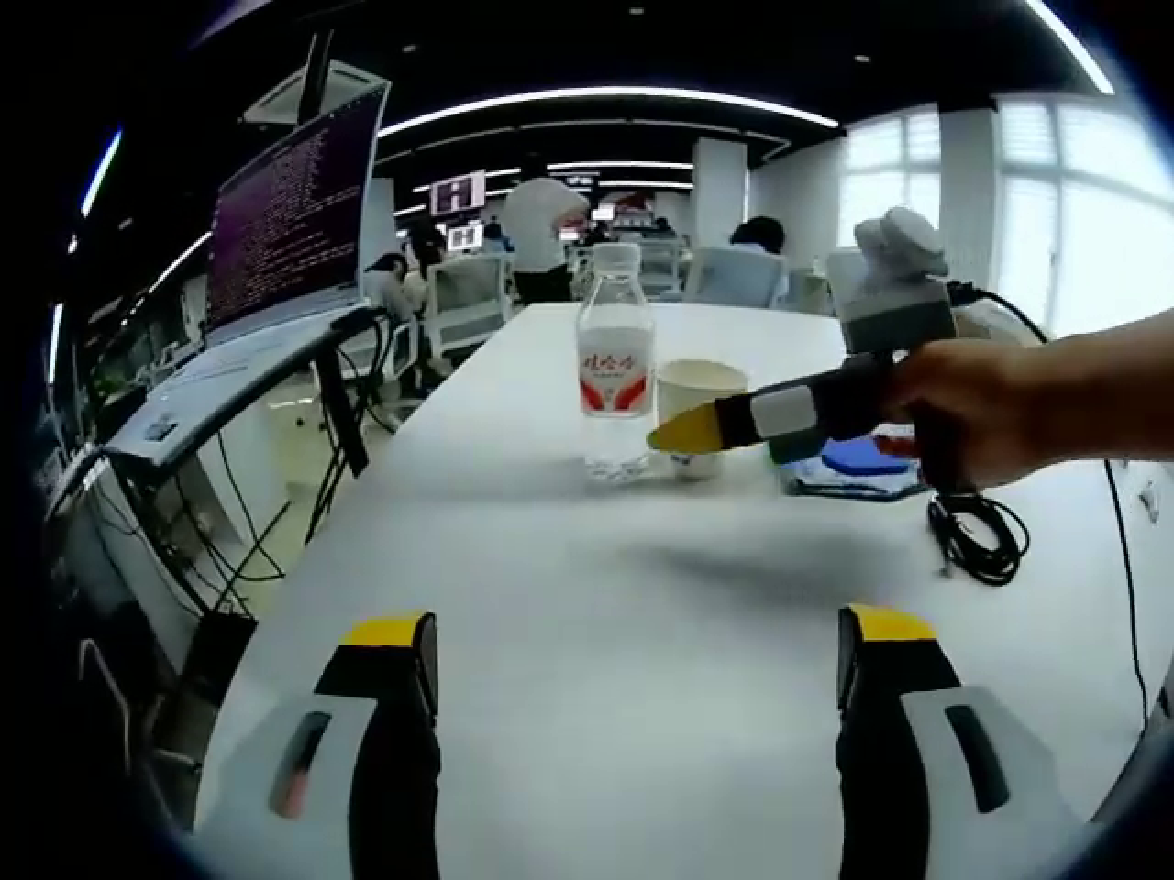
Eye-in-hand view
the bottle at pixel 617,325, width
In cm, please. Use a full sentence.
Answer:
The bottle at pixel 617,325 is approximately 4.9 cm in width.
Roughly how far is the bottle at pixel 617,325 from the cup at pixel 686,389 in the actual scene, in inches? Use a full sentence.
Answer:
A string stretched from the bottle at pixel 617,325 to the cup at pixel 686,389 would measure 2.6 in.
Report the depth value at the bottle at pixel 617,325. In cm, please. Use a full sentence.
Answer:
The bottle at pixel 617,325 sits 24.0 cm from the camera.
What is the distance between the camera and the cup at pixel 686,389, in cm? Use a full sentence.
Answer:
In camera coordinates, the cup at pixel 686,389 has a depth of 26.5 cm.
